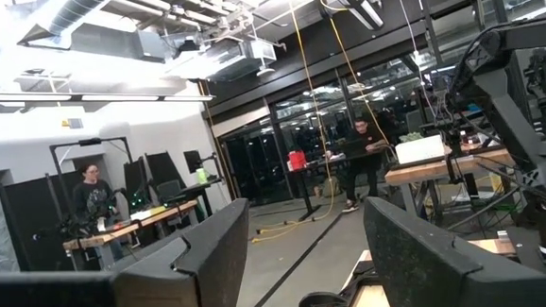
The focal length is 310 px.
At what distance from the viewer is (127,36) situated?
12.143 ft

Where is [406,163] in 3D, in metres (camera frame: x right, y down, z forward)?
(0.861, 0.067, 1.934)

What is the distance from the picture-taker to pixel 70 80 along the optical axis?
4280 millimetres

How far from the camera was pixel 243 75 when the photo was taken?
548.3 centimetres

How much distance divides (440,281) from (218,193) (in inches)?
227.23

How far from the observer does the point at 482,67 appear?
54.1 centimetres

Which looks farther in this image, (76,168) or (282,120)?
(282,120)

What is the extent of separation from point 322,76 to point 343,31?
70.3 cm

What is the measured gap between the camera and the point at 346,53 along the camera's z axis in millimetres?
4470

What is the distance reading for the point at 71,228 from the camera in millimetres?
3285

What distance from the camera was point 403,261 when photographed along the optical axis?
7.8 centimetres

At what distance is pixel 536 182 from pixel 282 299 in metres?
2.304

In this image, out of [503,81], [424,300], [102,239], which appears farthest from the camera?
[102,239]

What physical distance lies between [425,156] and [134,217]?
300.9 cm

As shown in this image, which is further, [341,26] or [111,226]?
[341,26]

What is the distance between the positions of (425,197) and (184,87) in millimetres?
4382

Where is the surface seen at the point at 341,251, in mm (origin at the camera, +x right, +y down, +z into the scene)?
(693, 992, 3040)

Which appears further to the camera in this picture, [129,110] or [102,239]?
[129,110]

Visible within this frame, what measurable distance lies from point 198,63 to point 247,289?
340.4 centimetres

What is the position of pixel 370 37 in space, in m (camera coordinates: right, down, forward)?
(1.370, -1.624, 4.248)

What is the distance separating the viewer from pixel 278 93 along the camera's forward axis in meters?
5.284

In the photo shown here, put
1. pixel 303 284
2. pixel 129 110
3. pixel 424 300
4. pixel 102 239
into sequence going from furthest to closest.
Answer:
pixel 129 110
pixel 102 239
pixel 303 284
pixel 424 300

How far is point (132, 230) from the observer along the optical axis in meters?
3.167
